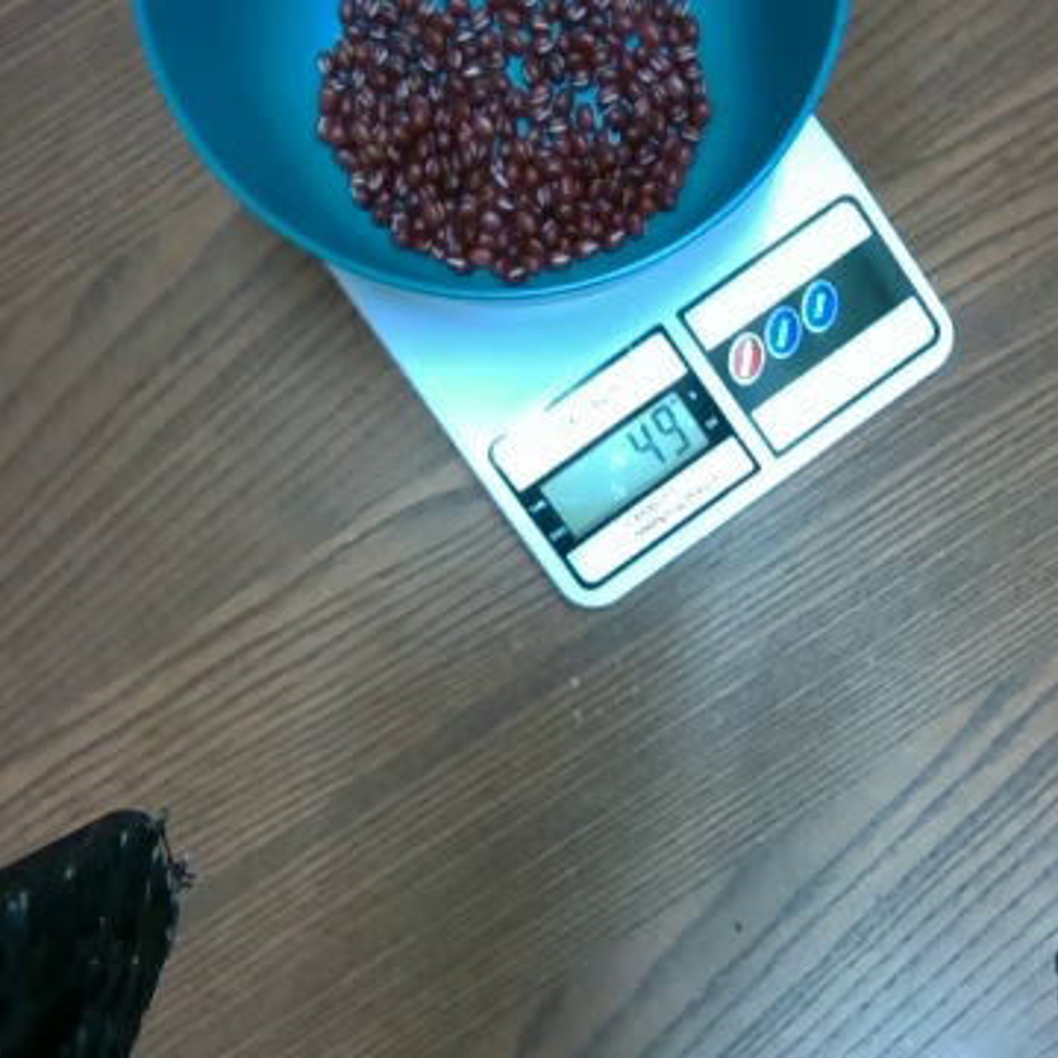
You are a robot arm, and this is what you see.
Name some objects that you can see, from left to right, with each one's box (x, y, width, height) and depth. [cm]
- blue bowl: [135, 0, 714, 300], 25.2 cm
- white digital kitchen scale: [338, 120, 614, 488], 30.0 cm

